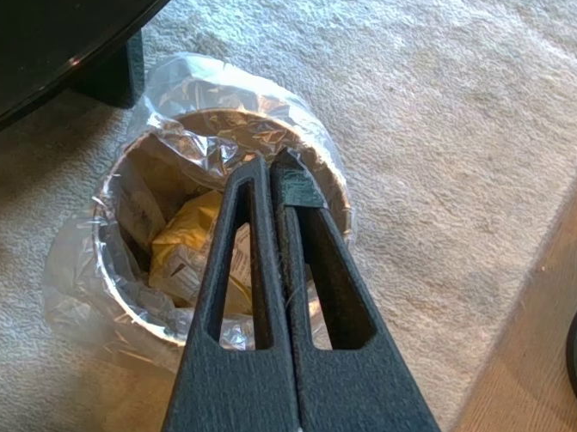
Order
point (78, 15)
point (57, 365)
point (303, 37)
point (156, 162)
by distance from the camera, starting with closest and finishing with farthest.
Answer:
point (78, 15), point (156, 162), point (57, 365), point (303, 37)

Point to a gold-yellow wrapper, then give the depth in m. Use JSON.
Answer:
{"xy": [186, 239], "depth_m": 0.444}

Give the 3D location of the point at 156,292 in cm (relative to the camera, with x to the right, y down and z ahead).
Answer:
(-10.8, 6.2, 43.6)

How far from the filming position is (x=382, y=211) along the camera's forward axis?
735 mm

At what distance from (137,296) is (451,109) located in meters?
0.546

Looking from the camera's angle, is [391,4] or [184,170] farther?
[391,4]

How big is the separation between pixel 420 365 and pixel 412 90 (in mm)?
372

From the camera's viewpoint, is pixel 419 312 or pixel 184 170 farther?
pixel 419 312

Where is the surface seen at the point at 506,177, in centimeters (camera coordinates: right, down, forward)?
(28.5, -5.2, 75.8)

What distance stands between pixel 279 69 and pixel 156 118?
40.0 centimetres

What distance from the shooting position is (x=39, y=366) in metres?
0.649

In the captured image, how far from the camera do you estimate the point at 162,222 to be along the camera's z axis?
44.7 cm

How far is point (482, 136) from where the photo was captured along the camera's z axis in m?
0.774

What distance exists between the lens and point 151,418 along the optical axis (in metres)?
0.655

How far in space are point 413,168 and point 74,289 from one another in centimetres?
48.5

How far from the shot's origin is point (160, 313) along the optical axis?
420 mm

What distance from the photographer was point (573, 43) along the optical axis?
0.823 metres

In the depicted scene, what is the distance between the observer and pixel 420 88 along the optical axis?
2.590 ft

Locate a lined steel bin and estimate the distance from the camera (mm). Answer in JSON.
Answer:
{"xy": [119, 264], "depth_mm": 412}
